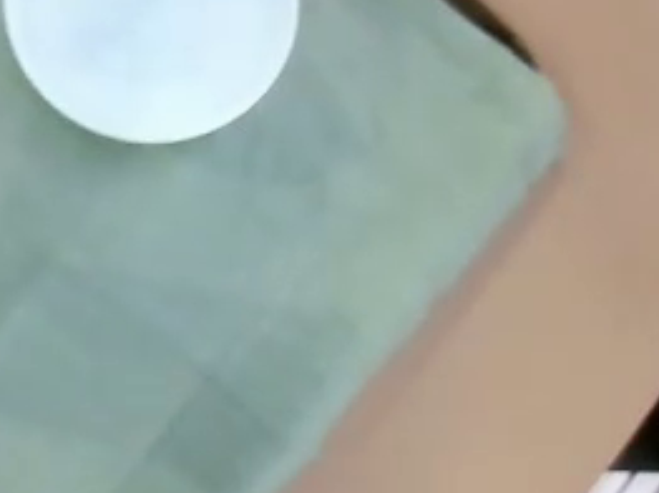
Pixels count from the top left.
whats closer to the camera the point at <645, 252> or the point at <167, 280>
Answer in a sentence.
Of the point at <645, 252> and the point at <167, 280>, the lower depth value goes to the point at <167, 280>.
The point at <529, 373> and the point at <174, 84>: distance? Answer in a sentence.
Taking depth into account, the point at <529, 373> and the point at <174, 84> are 23.1 centimeters apart.
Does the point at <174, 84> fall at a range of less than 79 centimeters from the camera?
Yes
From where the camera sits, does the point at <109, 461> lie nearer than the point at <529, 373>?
Yes
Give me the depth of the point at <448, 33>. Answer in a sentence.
The point at <448, 33> has a depth from the camera of 41.7 centimeters.
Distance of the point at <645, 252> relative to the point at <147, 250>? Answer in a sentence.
As the crow flies, the point at <147, 250> to the point at <645, 252> is 26.1 centimeters.
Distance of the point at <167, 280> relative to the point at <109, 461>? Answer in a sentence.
The Euclidean distance from the point at <109, 461> to the point at <167, 280> measures 8.6 centimeters.
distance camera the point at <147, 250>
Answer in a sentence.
From the viewpoint of this photo, the point at <147, 250> is 39.4 centimeters away.
